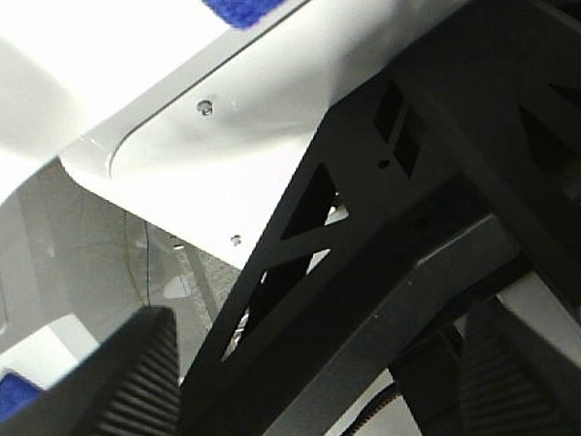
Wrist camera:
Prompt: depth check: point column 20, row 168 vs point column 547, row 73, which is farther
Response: Point column 547, row 73.

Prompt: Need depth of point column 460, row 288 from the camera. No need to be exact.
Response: 35 cm.

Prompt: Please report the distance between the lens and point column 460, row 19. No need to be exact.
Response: 37 cm.

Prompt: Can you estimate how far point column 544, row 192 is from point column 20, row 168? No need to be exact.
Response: 21 cm.

